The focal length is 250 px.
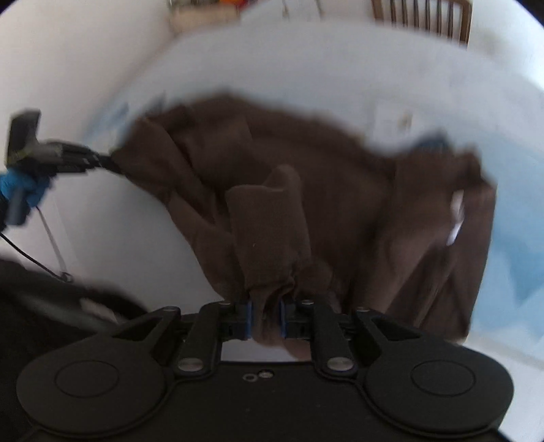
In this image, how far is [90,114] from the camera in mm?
659

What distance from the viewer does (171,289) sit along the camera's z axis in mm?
301

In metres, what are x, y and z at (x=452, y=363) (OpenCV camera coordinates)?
(0.047, 0.033, 0.050)

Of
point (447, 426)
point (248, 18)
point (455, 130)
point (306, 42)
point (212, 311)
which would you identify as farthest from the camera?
point (248, 18)

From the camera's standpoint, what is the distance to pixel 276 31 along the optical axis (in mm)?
511

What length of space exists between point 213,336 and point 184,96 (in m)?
0.560

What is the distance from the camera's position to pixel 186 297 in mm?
291

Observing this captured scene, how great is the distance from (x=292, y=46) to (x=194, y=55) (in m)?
0.313

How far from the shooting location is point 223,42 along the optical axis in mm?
563

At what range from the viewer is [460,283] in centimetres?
18.6

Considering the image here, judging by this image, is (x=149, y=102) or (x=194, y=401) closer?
(x=194, y=401)

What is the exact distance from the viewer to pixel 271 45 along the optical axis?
479 millimetres

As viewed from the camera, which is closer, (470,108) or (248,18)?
(470,108)

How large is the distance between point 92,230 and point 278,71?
46.7 cm

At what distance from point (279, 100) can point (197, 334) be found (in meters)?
0.395

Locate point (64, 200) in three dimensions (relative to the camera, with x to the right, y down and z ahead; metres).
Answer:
(-0.550, -0.100, 0.496)

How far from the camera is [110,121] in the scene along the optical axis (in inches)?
22.41

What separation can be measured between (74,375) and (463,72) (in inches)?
23.95

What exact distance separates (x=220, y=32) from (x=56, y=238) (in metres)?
0.767

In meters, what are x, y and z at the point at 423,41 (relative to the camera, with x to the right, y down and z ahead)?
(0.333, -0.440, 0.369)

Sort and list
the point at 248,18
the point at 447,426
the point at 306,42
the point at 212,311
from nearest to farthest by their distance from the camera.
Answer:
the point at 447,426 < the point at 212,311 < the point at 306,42 < the point at 248,18

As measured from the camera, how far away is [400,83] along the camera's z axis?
33.0cm
